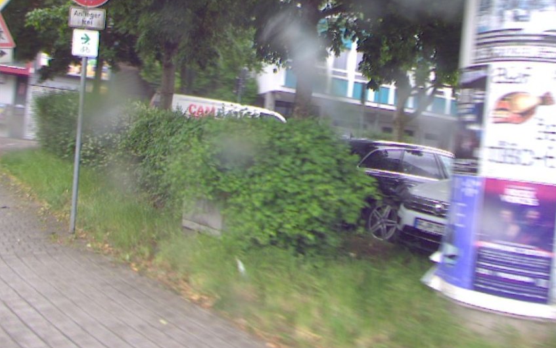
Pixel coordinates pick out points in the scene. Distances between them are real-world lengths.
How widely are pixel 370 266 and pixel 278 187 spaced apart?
1.15 metres

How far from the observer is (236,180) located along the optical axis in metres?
6.71

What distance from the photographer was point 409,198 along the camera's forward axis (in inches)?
310

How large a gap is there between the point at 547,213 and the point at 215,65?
1344cm

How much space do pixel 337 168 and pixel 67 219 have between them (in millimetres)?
4090

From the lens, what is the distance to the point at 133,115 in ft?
35.3

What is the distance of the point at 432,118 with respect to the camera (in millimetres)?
45258

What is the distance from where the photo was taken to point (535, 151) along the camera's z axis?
15.7 ft

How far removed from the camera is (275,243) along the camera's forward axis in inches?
253

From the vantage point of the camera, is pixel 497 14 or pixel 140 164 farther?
pixel 140 164

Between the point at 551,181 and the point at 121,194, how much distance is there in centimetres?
617

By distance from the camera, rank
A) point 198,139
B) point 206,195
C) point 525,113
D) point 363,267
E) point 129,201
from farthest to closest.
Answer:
point 129,201 > point 198,139 > point 206,195 > point 363,267 > point 525,113

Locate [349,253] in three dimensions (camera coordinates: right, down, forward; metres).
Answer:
(0.80, 0.85, 7.24)

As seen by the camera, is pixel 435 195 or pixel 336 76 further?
pixel 336 76

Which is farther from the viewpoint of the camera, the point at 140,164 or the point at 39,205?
the point at 140,164

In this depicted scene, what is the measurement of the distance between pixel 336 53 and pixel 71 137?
23.3ft

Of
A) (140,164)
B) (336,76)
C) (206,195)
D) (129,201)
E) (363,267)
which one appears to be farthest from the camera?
(336,76)

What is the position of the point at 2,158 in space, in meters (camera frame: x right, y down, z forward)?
(-6.49, -0.36, 15.12)

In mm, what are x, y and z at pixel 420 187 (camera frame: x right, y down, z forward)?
(1713, 154, 7871)

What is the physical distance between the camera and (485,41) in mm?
5076

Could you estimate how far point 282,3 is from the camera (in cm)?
845

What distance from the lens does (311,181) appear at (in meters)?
6.25

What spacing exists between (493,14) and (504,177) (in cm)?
123
